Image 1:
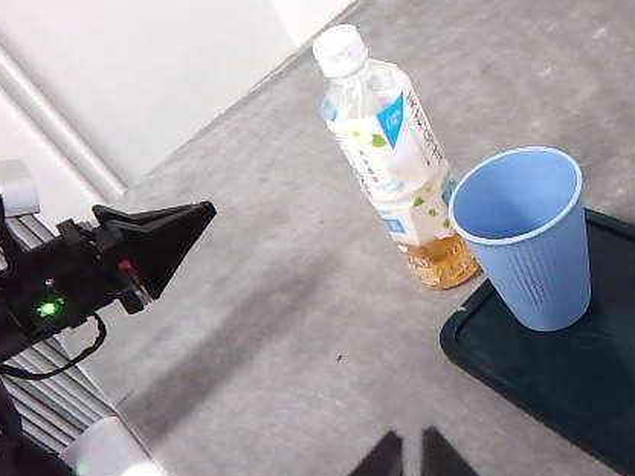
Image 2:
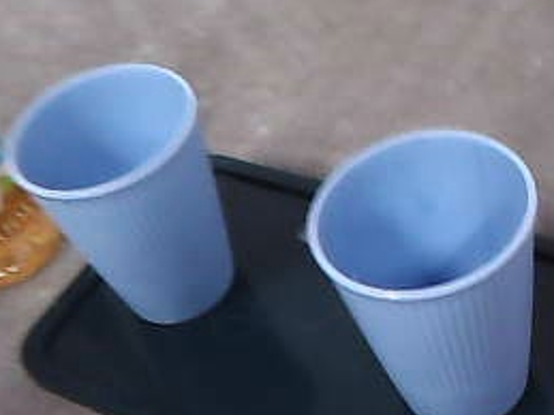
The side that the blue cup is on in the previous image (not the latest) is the right.
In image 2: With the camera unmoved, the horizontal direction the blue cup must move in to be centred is right.
